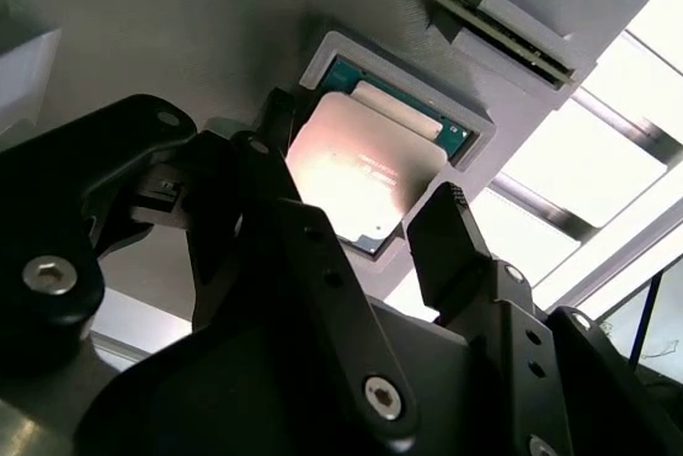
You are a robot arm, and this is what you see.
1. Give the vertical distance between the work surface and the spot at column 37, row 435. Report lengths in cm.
It's 11.2 centimeters up.
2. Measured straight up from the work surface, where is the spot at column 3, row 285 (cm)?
It's 9.9 centimeters up.
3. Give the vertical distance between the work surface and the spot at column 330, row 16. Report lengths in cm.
It's 0.0 centimeters up.
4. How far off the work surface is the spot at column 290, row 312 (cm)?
Its height is 9.0 centimeters.
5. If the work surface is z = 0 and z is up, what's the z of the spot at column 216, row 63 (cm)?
Its height is 0.0 centimeters.
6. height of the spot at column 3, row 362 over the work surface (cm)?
It's 10.5 centimeters up.
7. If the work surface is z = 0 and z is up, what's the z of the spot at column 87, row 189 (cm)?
It's 7.6 centimeters up.
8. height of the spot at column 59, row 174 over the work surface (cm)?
It's 7.4 centimeters up.
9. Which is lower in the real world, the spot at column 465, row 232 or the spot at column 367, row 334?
The spot at column 465, row 232 is lower.
